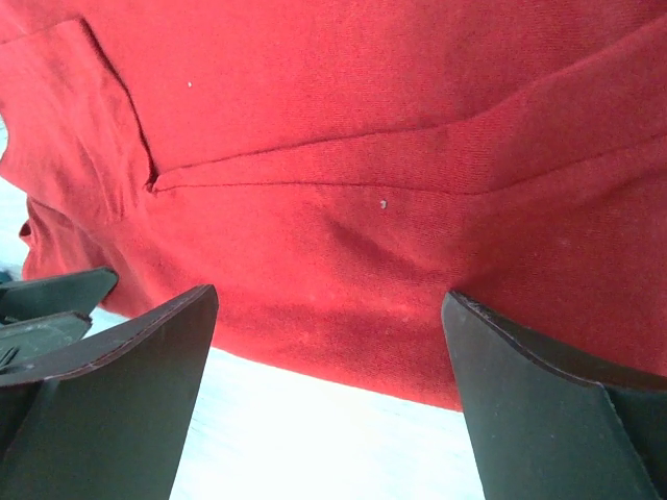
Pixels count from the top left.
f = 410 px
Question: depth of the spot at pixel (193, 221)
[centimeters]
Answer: 22.7 cm

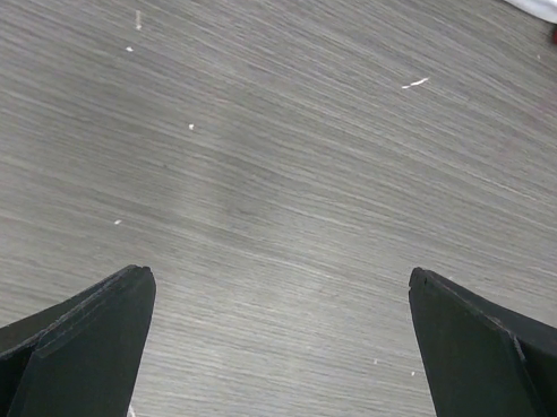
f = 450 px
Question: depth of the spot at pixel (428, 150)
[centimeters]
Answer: 32.0 cm

